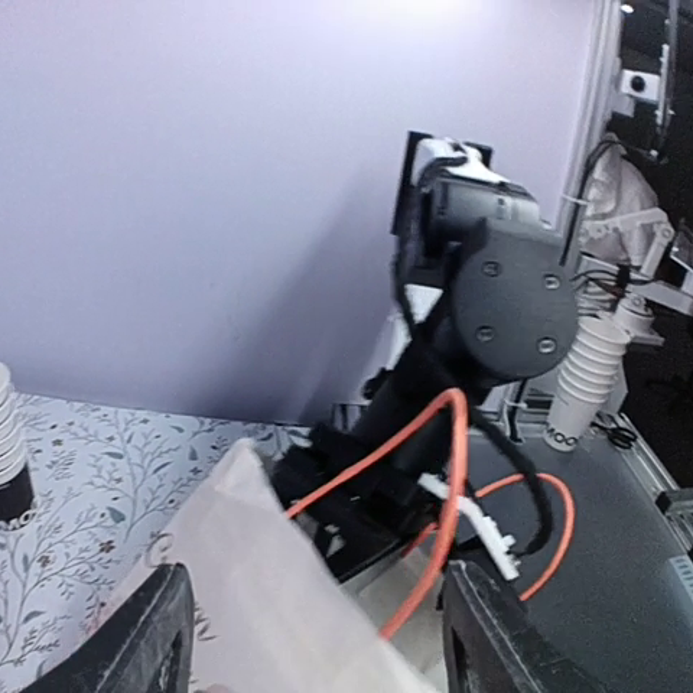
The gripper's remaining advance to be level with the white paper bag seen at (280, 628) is 5 cm.
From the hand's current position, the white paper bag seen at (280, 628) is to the left.
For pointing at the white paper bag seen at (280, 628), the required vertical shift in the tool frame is down.
